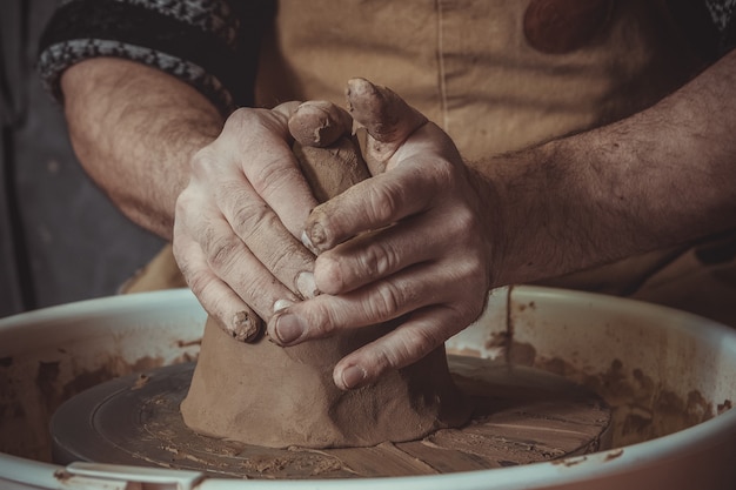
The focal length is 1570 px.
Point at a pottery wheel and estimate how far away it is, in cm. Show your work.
Position in the image: (479, 445)
Endpoints: (51, 431), (606, 427)
Size in pixels = √((606 − 51)² + (431 − 427)²) = 555 px
Actual size ≈ 30.5 cm
Distance from the camera = focal length × actual size ÷ size in pixels = 1570 × 30.5 ÷ 555 = 86.3 cm
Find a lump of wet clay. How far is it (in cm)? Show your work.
Position in the image: (305, 369)
Endpoints: (308, 447), (354, 91)
Size in pixels = √((354 − 308)² + (447 − 91)²) = 359 px
Actual size ≈ 19.3 cm
Distance from the camera = focal length × actual size ÷ size in pixels = 1570 × 19.3 ÷ 359 = 84.4 cm
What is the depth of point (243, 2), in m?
1.222
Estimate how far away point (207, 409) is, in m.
0.861
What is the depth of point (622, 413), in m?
1.068
